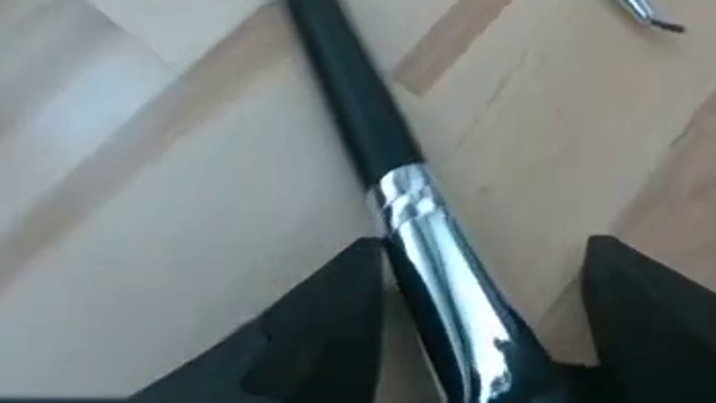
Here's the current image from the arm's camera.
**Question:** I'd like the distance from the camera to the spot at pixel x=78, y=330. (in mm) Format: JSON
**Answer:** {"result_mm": 101}

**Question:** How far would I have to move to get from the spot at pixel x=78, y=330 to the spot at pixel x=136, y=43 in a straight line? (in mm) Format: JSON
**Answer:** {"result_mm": 50}

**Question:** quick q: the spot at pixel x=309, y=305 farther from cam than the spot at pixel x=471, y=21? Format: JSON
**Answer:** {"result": false}

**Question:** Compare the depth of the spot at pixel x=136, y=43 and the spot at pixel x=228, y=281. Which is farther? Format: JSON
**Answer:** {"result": "spot at pixel x=136, y=43"}

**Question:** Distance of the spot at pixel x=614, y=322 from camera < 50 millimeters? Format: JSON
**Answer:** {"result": false}

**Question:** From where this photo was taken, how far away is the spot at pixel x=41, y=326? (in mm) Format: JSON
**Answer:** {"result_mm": 102}

